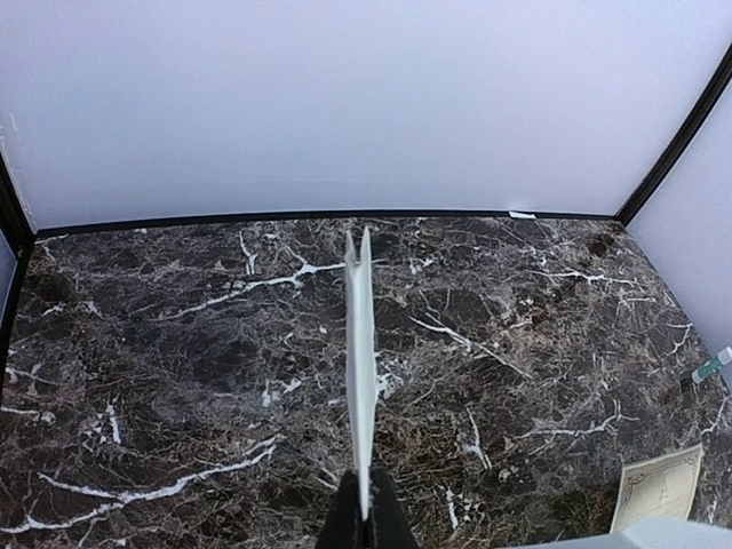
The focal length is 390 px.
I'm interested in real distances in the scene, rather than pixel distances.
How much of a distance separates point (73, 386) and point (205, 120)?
0.314 metres

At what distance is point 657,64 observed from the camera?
47.7cm

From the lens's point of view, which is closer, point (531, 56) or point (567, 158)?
point (531, 56)

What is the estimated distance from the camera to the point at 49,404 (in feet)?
0.921

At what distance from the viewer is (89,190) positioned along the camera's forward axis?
1.334 ft

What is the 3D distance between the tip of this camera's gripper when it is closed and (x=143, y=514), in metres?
0.279

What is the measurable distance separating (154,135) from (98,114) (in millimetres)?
72

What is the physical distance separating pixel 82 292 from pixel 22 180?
0.176 meters

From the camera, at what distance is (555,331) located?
0.492 meters

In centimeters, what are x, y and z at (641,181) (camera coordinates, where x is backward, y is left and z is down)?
(-73.4, -66.6, -22.2)

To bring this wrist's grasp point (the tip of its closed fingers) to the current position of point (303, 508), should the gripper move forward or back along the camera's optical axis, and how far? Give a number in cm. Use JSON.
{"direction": "back", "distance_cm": 2.1}

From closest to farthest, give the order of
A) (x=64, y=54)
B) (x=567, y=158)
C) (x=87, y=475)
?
(x=87, y=475) → (x=64, y=54) → (x=567, y=158)

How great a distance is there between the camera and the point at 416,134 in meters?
0.498

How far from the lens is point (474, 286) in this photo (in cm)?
50.9

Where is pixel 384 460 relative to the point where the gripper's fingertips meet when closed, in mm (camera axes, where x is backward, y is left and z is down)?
(-244, -24, 116)

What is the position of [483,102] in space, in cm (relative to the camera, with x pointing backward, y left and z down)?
(-48.1, -17.3, -23.7)

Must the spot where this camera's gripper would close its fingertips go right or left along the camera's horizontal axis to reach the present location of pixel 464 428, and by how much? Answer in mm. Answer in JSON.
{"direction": "right", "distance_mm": 109}

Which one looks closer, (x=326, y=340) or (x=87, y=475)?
(x=87, y=475)

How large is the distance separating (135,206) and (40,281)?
0.520 feet

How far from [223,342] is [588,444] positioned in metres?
0.435

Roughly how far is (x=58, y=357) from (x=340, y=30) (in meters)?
0.447

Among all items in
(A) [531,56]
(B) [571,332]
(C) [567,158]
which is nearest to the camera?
(A) [531,56]

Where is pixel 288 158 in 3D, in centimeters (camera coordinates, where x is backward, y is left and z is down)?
(-47.3, 8.5, -14.8)

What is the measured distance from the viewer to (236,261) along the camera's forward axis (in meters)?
0.445

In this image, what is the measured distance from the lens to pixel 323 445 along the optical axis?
333 mm

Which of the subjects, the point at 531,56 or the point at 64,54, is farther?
the point at 531,56

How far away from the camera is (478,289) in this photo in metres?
0.507
